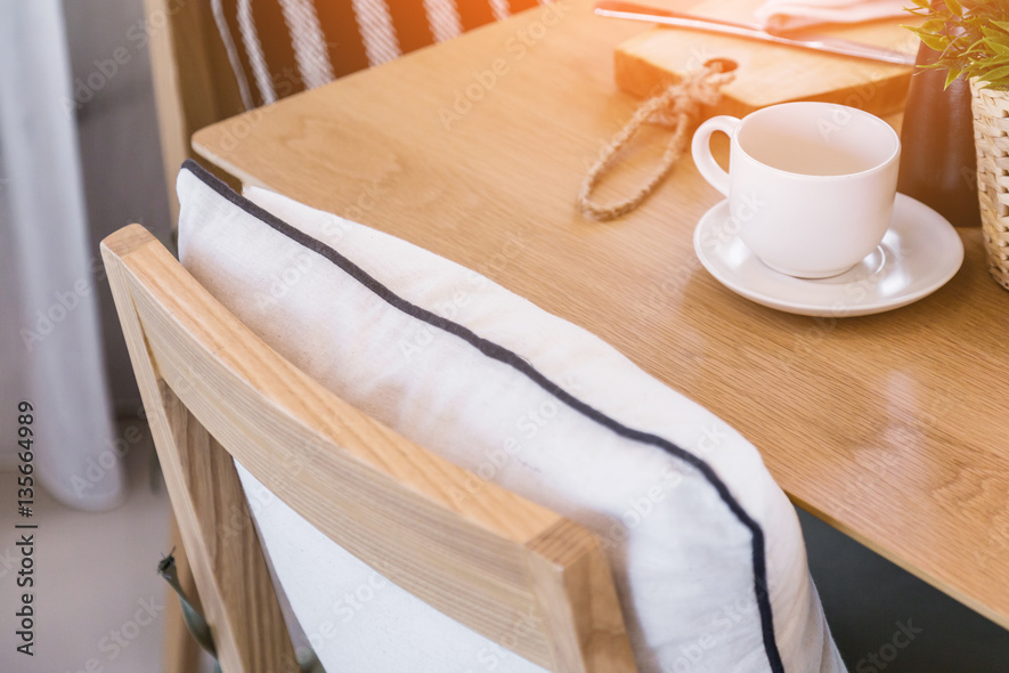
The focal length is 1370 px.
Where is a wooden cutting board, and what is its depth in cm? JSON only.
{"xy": [770, 61], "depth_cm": 95.1}
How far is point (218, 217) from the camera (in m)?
0.619
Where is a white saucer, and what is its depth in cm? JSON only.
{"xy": [846, 292], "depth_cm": 74.0}
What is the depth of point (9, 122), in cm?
116.9
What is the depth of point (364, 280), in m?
0.583
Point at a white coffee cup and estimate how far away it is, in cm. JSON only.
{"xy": [805, 183], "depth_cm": 70.5}
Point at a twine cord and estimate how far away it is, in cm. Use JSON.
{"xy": [660, 114], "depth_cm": 92.0}
